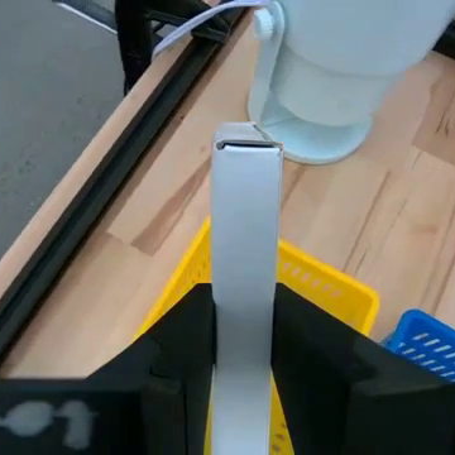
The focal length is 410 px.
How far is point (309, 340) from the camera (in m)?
0.073
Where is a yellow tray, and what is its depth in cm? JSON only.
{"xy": [324, 285], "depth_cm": 24.7}
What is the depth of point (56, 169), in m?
1.196
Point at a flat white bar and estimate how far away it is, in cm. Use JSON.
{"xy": [247, 240], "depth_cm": 8.8}
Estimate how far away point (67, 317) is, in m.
0.278
